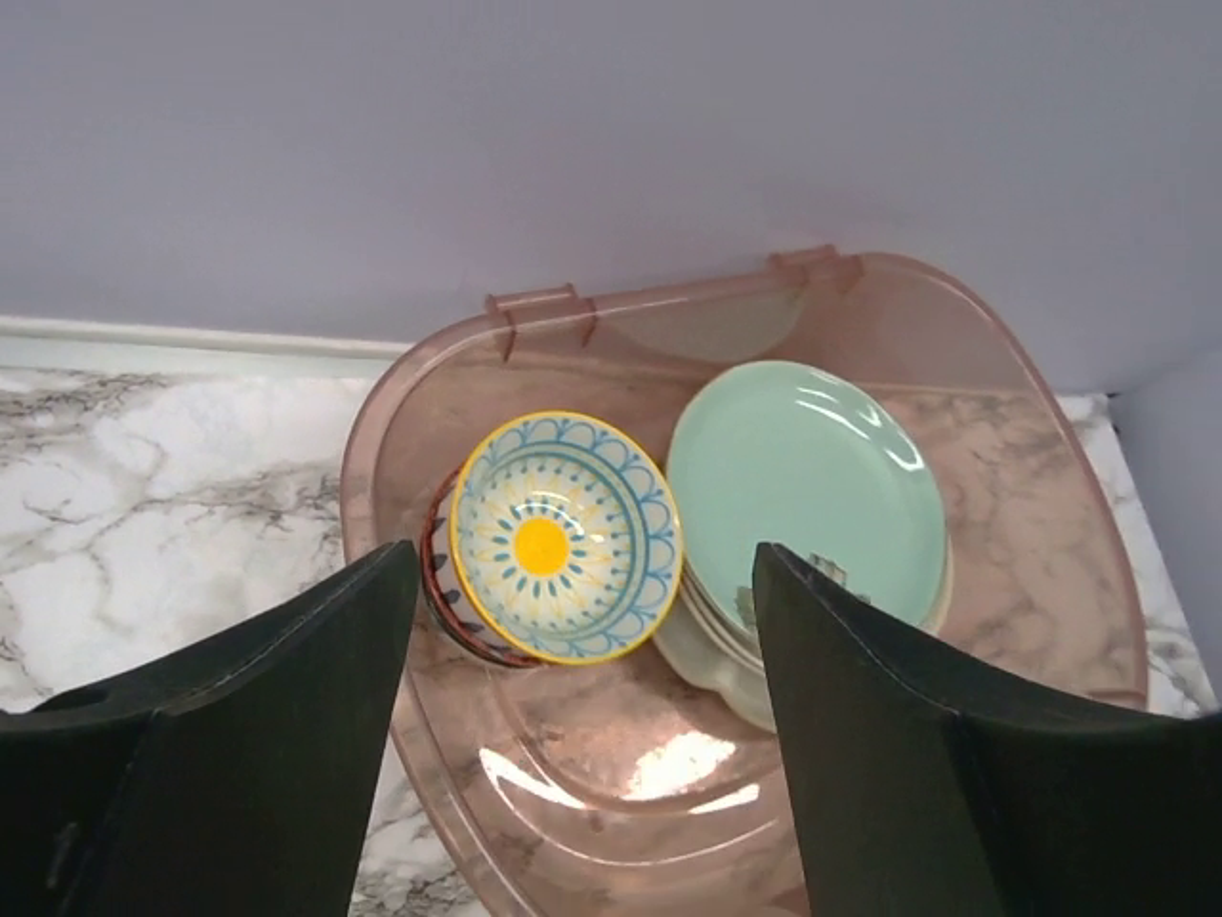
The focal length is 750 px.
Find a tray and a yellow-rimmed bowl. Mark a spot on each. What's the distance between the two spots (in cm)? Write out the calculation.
Tray: pixel (592, 791), depth ≈ 43.5 cm
Yellow-rimmed bowl: pixel (566, 535), depth ≈ 40.6 cm
Gap across the image ≈ 15.3 cm
Depth gap = 43.5 - 40.6 = 2.9 cm
Total distance = √(gap across the image² + depth gap²) = √(15.3² + 2.9²) = 15.6 cm
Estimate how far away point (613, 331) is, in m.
0.379
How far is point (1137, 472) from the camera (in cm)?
72.8
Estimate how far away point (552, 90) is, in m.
0.320
